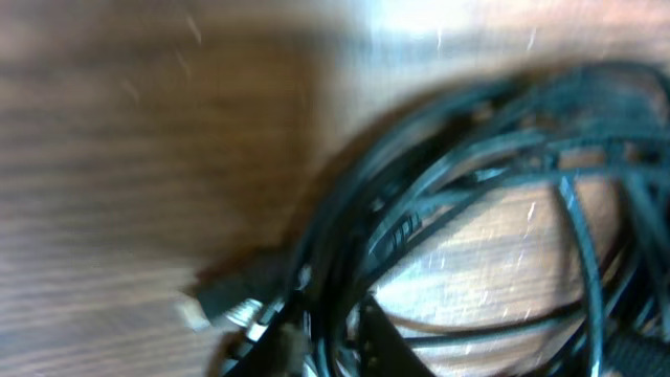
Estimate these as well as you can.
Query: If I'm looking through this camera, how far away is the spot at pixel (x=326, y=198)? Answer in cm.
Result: around 9.2 cm
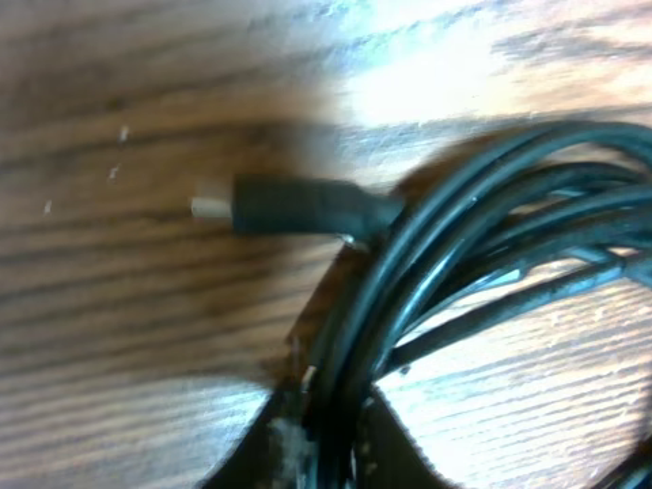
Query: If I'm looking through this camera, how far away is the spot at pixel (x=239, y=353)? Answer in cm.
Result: around 9.7 cm
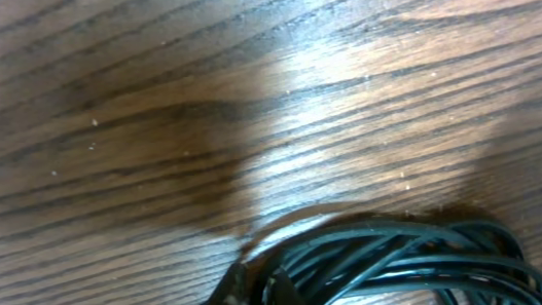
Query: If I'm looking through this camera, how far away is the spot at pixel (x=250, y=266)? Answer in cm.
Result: around 11.4 cm
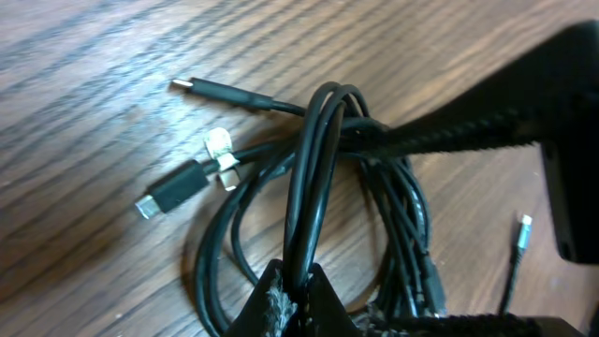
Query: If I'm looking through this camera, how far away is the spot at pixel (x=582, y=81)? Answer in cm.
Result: around 8.0 cm
